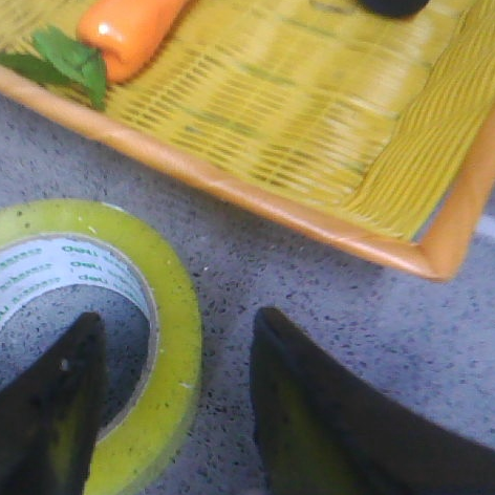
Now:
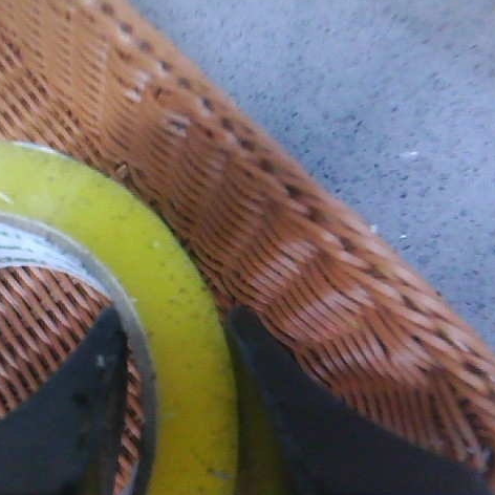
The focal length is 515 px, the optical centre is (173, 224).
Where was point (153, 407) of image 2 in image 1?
on the gripper
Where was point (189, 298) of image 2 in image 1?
moved
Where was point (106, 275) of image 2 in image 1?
moved
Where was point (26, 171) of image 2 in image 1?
moved
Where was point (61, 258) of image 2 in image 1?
moved
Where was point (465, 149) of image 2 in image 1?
hidden
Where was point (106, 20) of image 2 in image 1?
out of view
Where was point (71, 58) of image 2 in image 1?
out of view
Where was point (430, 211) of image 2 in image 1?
hidden
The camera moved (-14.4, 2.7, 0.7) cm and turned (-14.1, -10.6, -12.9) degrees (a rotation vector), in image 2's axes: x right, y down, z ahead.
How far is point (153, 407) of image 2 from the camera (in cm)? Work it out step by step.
In image 1: it moves with the camera, so can't triangulate
Depth by eye ≈ 7.2 cm
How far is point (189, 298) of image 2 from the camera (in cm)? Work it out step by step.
In image 1: it moved, so can't triangulate
Depth by eye ≈ 9.7 cm
